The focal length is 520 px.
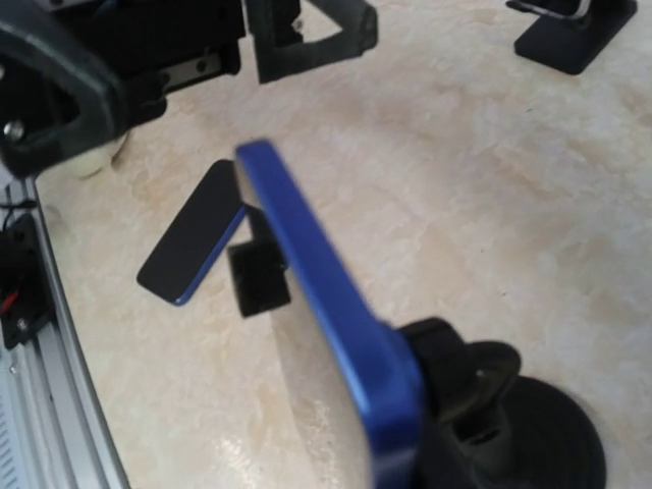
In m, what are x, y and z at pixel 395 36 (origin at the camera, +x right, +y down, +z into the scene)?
(0.079, -0.219, 0.520)

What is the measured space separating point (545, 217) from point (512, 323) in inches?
3.27

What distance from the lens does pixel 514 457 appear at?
26.0 centimetres

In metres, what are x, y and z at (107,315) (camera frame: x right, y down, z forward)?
(-0.201, 0.066, 0.467)

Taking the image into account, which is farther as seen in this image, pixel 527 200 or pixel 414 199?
pixel 414 199

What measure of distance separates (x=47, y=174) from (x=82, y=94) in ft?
2.056

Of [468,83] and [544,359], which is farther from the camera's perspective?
[468,83]

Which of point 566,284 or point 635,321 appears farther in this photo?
point 566,284

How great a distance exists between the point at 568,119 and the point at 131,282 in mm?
411

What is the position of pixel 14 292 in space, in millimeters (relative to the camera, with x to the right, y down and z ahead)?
(-337, 53, 521)

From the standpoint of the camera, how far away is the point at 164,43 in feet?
0.675

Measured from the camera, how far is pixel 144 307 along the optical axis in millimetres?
453

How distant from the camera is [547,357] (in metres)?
0.299

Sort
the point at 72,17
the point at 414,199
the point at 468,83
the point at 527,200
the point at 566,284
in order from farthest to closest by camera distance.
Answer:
1. the point at 468,83
2. the point at 414,199
3. the point at 527,200
4. the point at 566,284
5. the point at 72,17

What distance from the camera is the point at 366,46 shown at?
0.177 metres

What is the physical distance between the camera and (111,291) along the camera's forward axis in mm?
482

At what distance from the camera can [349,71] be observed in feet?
1.694

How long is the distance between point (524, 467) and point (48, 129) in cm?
27.7

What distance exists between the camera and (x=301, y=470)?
322 mm

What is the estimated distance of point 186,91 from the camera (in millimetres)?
623

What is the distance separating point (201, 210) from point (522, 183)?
0.283 m

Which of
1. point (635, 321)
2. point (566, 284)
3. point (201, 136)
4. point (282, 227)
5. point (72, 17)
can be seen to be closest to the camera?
point (282, 227)

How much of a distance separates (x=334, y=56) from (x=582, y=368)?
0.757ft
